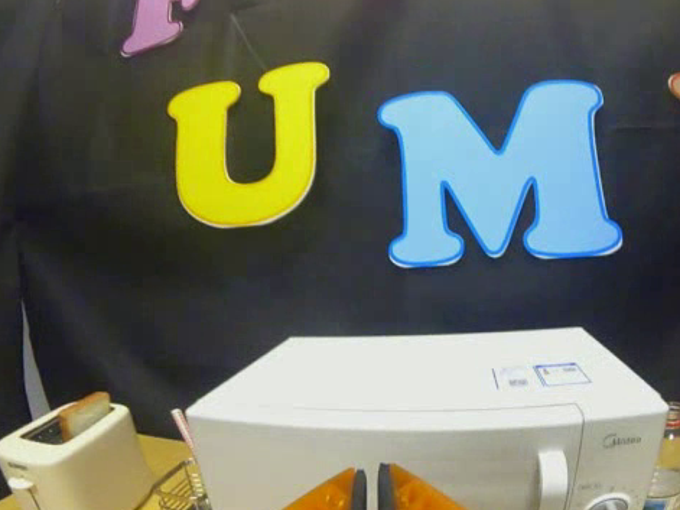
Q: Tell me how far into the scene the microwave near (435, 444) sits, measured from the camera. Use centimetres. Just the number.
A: 30.8
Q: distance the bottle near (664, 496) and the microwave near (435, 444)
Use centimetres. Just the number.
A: 22.4
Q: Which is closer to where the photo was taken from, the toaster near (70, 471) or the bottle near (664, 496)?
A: bottle
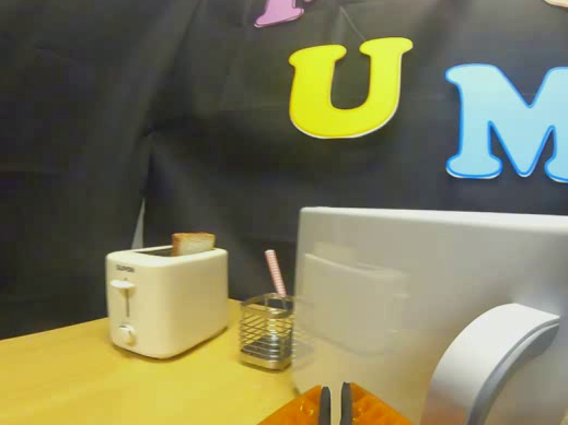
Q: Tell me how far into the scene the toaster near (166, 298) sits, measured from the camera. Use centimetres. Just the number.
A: 44.5
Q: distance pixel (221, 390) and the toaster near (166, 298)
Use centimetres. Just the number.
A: 15.4
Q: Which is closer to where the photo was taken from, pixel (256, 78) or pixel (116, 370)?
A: pixel (116, 370)
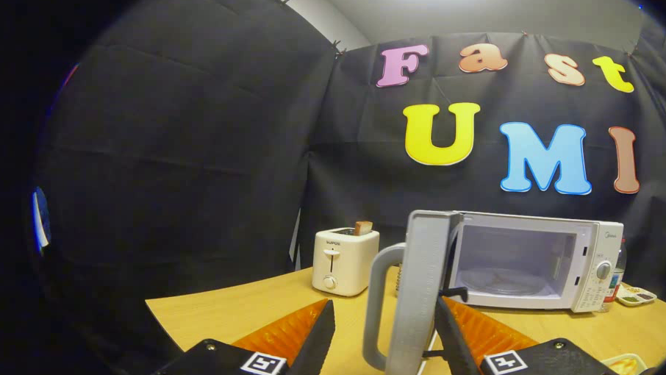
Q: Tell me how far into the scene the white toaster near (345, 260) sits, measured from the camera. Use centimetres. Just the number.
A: 49.7
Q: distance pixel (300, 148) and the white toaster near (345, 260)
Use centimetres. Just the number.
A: 71.0
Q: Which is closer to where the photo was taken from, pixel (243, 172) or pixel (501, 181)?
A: pixel (501, 181)
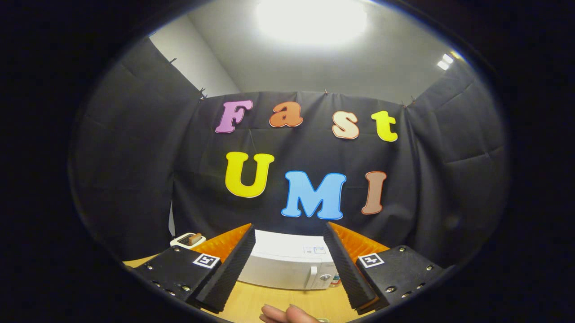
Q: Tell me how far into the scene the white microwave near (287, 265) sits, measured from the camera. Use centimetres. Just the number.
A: 37.9
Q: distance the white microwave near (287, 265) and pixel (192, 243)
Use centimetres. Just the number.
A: 42.5
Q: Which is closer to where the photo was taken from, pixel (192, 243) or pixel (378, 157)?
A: pixel (192, 243)
